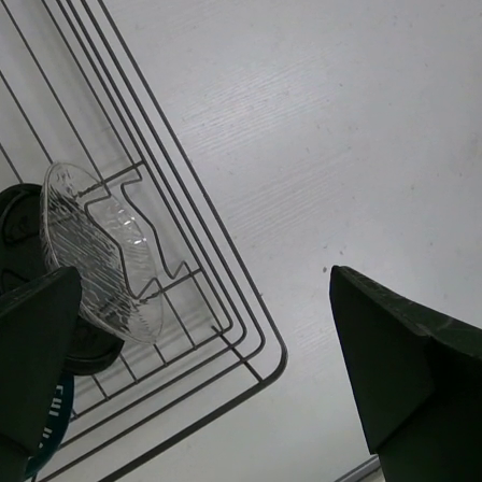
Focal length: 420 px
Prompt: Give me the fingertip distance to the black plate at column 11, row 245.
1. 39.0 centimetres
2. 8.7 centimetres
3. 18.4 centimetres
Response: 3. 18.4 centimetres

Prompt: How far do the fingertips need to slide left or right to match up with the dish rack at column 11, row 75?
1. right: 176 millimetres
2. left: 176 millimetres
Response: 2. left: 176 millimetres

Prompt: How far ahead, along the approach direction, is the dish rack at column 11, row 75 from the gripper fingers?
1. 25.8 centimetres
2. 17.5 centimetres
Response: 1. 25.8 centimetres

